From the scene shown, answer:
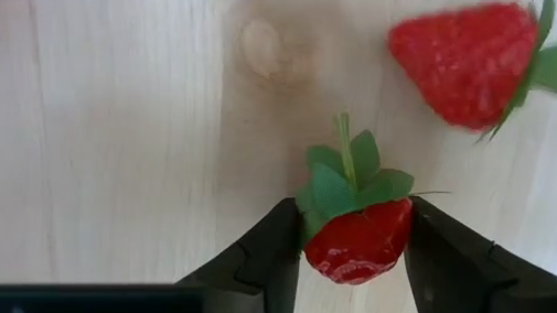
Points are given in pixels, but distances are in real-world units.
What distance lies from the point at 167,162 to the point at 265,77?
0.04 metres

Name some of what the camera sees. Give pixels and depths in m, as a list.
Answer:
- red strawberry (357, 238): 0.082 m

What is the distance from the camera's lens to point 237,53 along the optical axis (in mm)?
99

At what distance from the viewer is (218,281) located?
0.06 meters

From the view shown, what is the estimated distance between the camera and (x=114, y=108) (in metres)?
0.10

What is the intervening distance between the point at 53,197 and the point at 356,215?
0.09 meters

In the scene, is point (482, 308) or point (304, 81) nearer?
point (482, 308)

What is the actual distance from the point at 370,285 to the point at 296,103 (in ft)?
0.23

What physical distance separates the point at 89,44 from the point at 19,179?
0.142ft

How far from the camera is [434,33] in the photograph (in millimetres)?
79

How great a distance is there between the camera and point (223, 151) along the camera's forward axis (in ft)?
0.35

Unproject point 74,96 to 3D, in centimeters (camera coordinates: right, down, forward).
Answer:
(-5.5, -1.6, 10.0)

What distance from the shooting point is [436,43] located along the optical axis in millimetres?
78

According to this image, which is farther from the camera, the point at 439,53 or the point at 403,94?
the point at 403,94

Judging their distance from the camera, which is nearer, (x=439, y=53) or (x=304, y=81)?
(x=439, y=53)

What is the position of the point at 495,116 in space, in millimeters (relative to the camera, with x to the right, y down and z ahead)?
(51, -9, 80)

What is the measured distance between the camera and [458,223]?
0.265 ft

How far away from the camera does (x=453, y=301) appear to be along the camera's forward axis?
0.223ft
